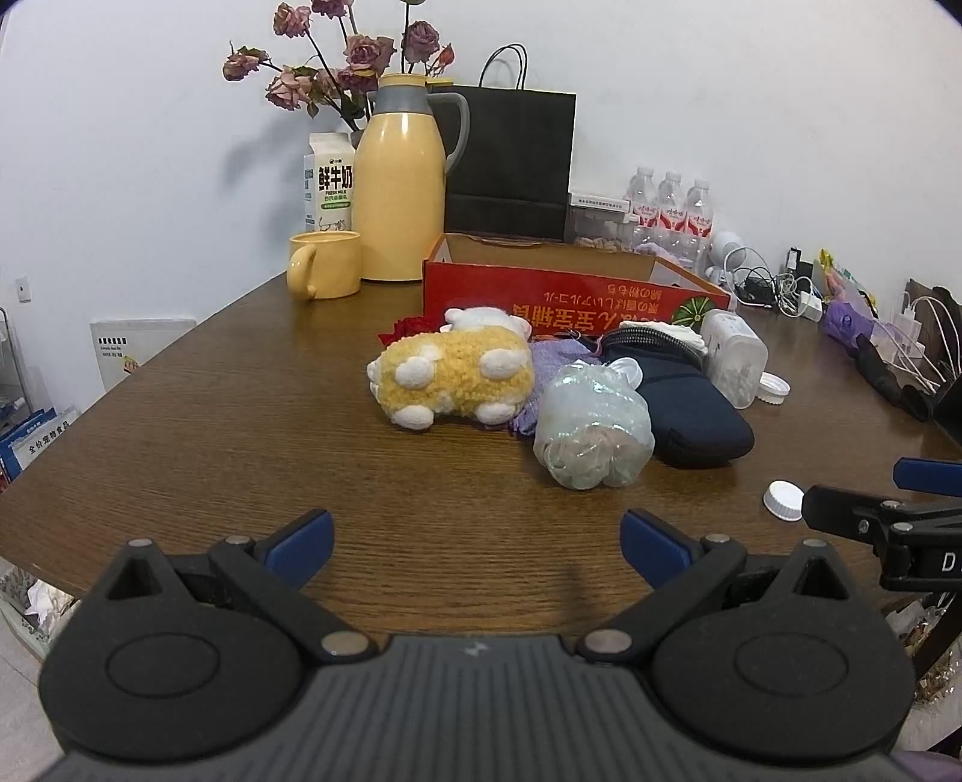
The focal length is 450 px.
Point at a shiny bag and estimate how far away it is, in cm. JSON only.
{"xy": [593, 431], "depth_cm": 21.5}
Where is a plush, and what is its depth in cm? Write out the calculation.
Position in the image: (451, 375)
Endpoints: (367, 373), (533, 363)
Size in pixels = sqrt((533 - 367)^2 + (373 - 363)^2) = 166 px
Real size ≈ 10.4 cm
Distance from the camera = focal length * real size / size in pixels = 450 * 10.4 / 166 = 28.2 cm
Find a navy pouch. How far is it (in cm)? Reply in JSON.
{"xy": [686, 396], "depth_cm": 28.0}
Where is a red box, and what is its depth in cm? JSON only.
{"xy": [541, 295], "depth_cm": 42.1}
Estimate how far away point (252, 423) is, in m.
0.273
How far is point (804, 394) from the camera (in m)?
0.383
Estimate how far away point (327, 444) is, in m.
0.260
